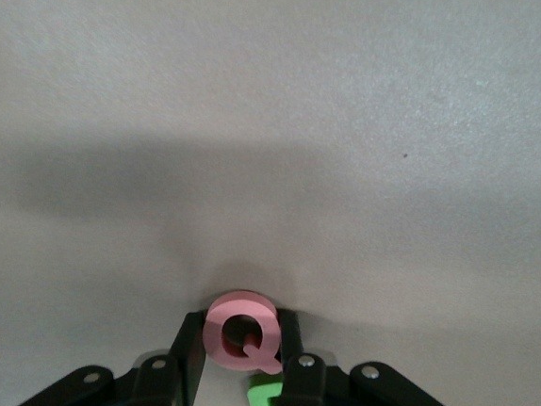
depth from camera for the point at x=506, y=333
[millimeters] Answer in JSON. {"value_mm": 156}
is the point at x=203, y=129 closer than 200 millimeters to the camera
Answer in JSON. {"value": true}
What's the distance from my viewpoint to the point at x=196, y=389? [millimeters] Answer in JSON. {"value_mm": 137}
